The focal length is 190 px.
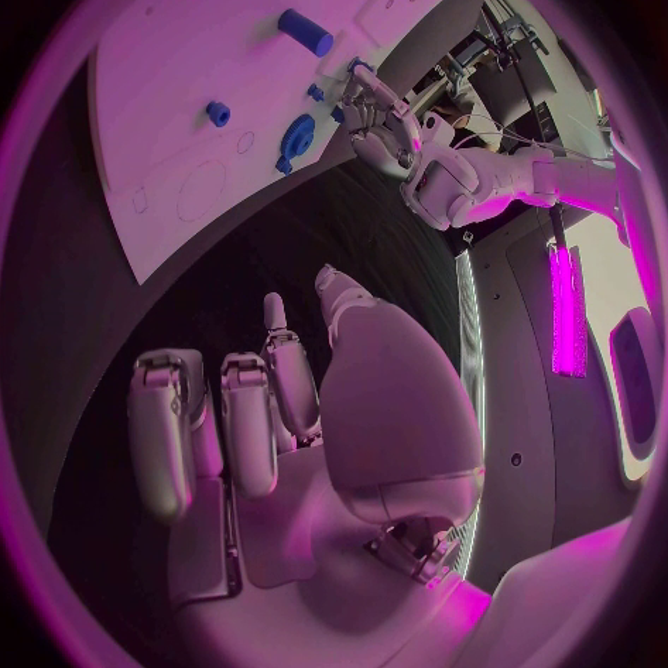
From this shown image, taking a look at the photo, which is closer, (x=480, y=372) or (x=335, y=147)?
(x=335, y=147)

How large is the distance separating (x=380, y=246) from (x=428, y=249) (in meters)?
0.951

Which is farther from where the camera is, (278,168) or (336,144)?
(336,144)

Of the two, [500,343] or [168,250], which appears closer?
[168,250]

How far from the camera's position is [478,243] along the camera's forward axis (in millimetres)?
2166

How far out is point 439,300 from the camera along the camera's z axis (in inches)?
61.29

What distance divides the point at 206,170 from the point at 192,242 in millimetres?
104

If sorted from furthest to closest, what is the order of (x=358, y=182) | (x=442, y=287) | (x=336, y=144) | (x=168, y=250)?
(x=442, y=287)
(x=358, y=182)
(x=336, y=144)
(x=168, y=250)

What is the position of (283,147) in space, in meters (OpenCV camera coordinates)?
(-0.068, -0.205, 0.208)

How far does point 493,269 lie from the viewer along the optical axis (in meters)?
1.693

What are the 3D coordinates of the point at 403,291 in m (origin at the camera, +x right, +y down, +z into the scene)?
(0.442, -0.217, 1.163)

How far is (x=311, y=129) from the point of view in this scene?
0.690 feet

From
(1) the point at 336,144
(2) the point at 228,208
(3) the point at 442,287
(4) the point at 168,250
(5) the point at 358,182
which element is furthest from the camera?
(3) the point at 442,287

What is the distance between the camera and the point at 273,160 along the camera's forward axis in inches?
8.76

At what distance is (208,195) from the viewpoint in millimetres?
161

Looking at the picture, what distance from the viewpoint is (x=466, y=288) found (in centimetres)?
195.3

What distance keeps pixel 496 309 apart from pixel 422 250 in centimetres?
86.3

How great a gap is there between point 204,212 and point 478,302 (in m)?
2.274

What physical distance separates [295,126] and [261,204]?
0.153 m

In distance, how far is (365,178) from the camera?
4.285 feet

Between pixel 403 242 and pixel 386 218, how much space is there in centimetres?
20.4

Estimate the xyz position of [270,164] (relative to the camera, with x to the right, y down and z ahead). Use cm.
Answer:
(-9.1, -19.7, 22.5)

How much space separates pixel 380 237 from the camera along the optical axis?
3.805ft
